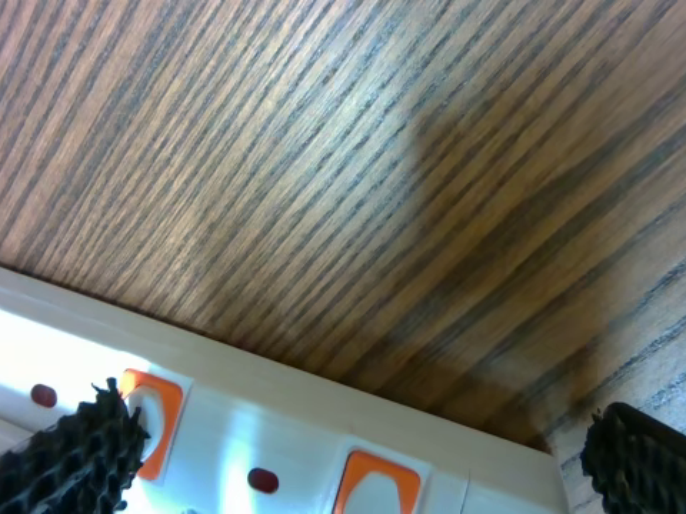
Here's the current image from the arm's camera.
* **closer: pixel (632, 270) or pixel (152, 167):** pixel (632, 270)
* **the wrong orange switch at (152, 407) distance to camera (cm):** 10
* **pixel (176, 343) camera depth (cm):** 11
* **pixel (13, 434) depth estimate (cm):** 10
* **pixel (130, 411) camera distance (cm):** 10
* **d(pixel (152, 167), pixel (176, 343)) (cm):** 4
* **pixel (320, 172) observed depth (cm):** 10
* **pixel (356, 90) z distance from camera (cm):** 10
